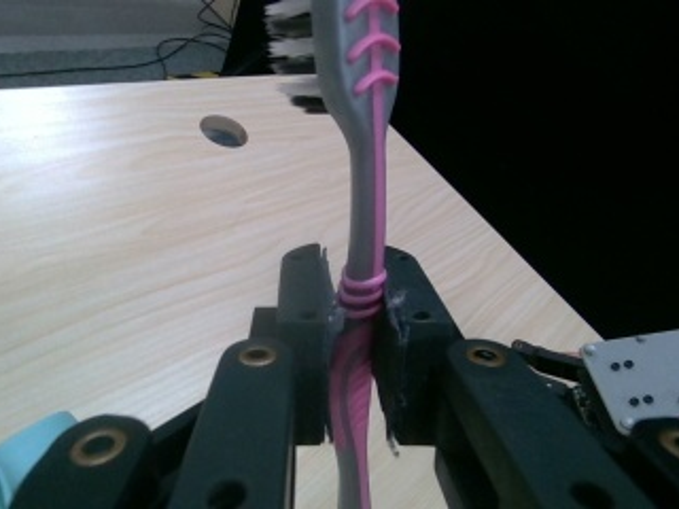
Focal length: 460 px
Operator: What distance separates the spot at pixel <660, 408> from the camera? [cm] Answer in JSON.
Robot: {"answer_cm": 26.8}
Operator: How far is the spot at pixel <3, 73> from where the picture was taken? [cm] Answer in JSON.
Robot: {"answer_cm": 122.1}
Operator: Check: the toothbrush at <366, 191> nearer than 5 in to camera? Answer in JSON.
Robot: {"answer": true}
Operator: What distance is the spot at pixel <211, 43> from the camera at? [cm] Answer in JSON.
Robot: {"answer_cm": 184.7}
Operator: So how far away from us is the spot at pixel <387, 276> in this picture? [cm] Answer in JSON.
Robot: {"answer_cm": 9.4}
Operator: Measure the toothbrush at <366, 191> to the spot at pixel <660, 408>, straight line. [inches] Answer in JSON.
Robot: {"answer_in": 10.7}
